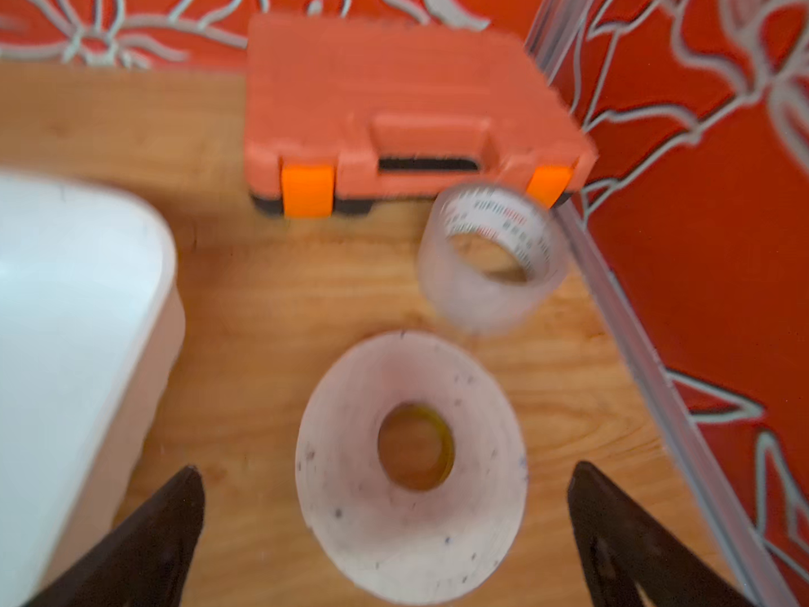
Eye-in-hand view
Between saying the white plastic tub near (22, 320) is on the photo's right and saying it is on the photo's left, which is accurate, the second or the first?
the second
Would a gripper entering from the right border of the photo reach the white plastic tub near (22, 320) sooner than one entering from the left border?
no
